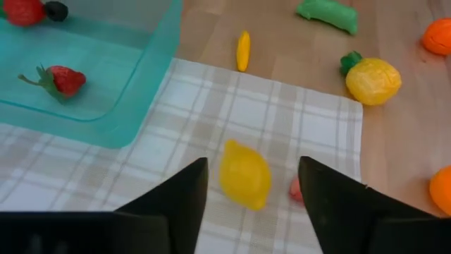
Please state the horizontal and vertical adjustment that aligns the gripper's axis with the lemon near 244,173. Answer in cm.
right 0.3 centimeters / down 3.9 centimeters
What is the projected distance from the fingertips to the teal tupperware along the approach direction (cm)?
20.5 centimeters
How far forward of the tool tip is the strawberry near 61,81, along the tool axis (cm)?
12.2 centimeters
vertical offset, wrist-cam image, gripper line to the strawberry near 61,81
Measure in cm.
up 2.5 centimeters
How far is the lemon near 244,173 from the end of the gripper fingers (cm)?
7.2 centimeters
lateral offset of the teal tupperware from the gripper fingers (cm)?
left 15.3 centimeters
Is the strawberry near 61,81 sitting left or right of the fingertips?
left
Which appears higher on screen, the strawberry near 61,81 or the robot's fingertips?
the strawberry near 61,81
